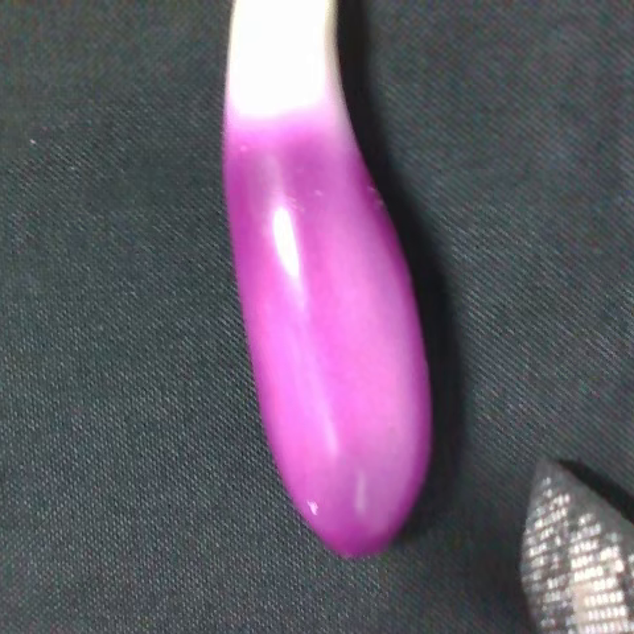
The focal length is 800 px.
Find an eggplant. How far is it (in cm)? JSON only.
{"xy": [326, 369], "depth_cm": 21.9}
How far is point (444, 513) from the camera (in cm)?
26.6
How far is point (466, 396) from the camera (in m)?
0.263
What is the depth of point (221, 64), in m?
0.263
